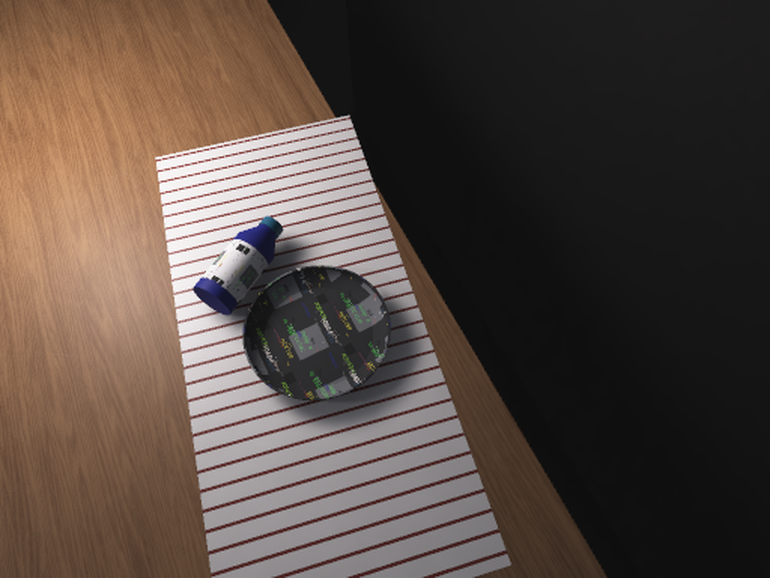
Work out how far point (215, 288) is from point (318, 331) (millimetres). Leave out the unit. 132
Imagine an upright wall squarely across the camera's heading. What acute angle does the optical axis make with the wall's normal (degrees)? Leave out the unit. 61
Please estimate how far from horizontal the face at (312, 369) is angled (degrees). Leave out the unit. 0
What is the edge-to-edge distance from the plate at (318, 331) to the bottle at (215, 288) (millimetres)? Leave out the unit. 15
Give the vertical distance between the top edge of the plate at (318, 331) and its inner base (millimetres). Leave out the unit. 20
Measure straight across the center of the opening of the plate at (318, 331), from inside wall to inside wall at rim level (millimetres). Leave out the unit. 172
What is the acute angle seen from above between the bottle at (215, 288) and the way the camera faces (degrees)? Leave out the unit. 31
